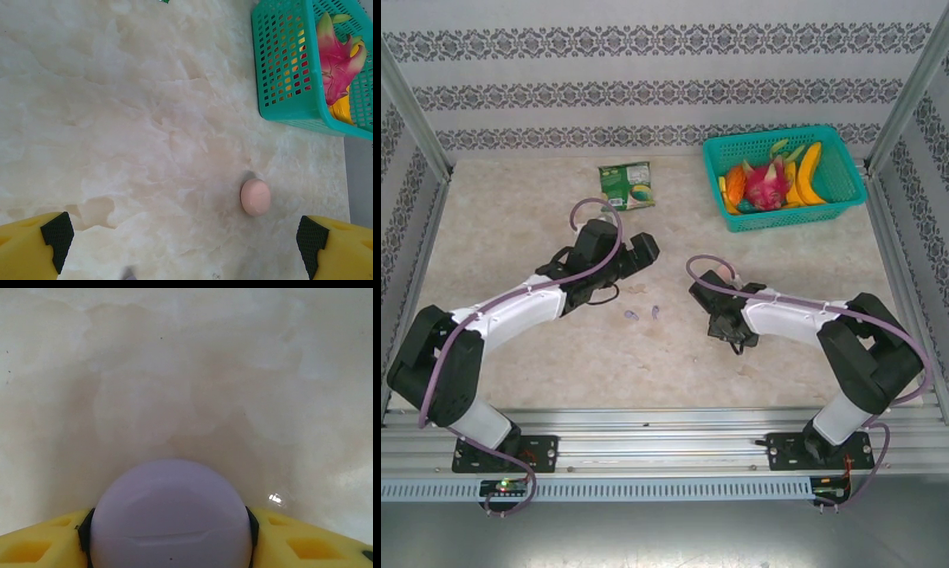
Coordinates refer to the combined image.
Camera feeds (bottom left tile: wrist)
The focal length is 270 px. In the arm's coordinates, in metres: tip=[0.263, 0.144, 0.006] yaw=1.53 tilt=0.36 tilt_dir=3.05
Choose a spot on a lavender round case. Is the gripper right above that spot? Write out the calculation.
Lavender round case: pixel (169, 514)
Spot straight below the gripper: (169, 522)
Offset right in the picture ≈ 0.000 m
Offset up in the picture ≈ 0.011 m
Picture right, in the arm's axes = (cos(yaw), sin(yaw)) = (cos(1.53), sin(1.53)) = (0.041, 0.999)
Picture up, in the arm's axes = (-sin(yaw), cos(yaw)) = (-0.999, 0.041)
Move = offset right × picture right + offset up × picture up = 0.000 × (0.041, 0.999) + 0.011 × (-0.999, 0.041) = (-0.011, 0.000) m
New position = tip + move = (0.263, 0.144) + (-0.011, 0.000) = (0.252, 0.144) m
Distance to move = √((-0.011)² + 0.000²) = 0.011 m
Lined up (within 0.02 m)? 0.011 < 0.02, so yes
